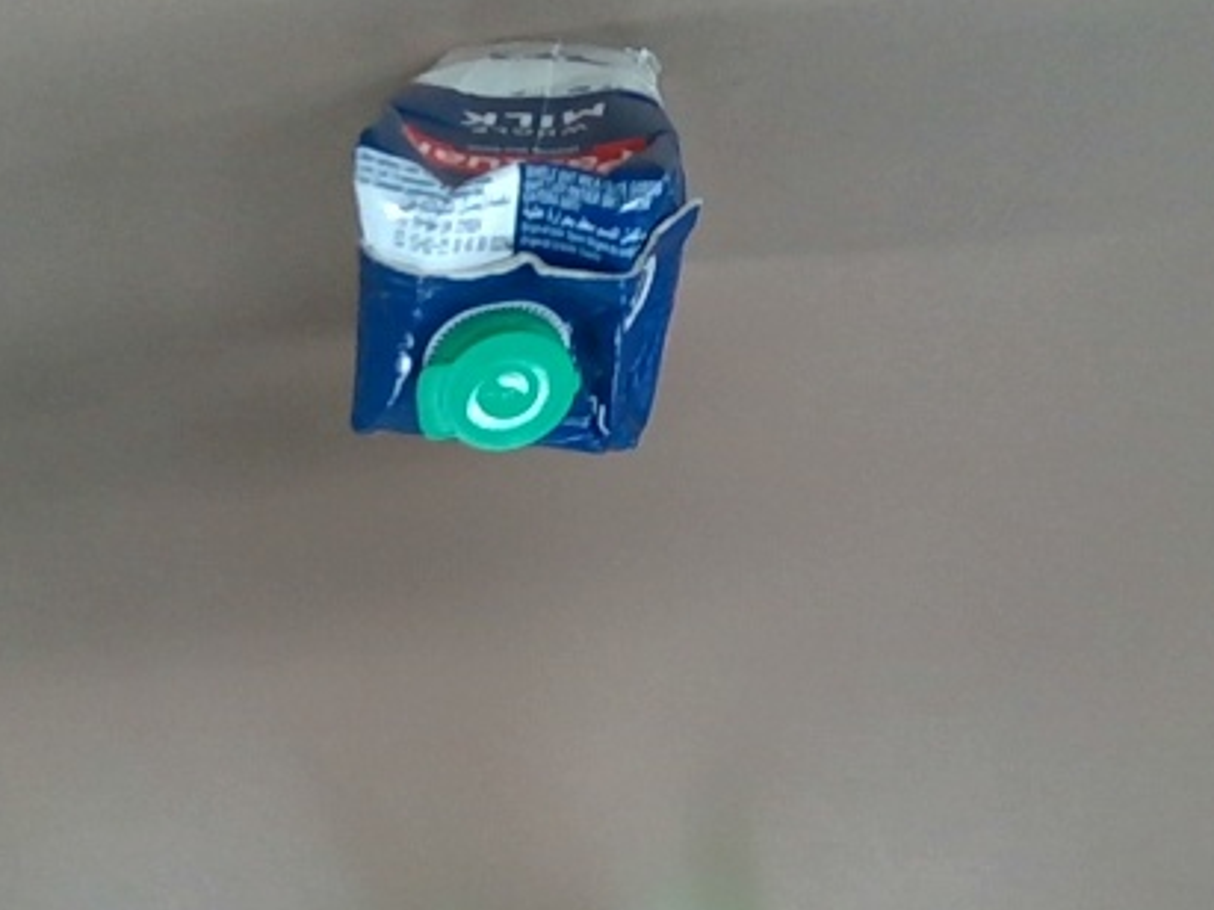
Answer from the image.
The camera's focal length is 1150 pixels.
- depth reading for the green cap: 0.246m
- width of the green cap in scene: 0.034m
